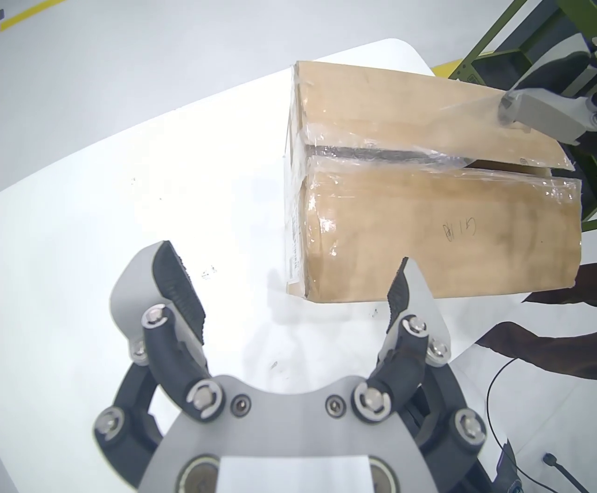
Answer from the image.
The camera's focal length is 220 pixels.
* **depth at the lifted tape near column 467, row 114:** 230mm.
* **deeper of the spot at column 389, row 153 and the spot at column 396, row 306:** The spot at column 389, row 153.
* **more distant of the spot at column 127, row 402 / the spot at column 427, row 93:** The spot at column 427, row 93.
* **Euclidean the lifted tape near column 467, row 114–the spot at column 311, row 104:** 175mm.
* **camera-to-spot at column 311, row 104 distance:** 210mm.
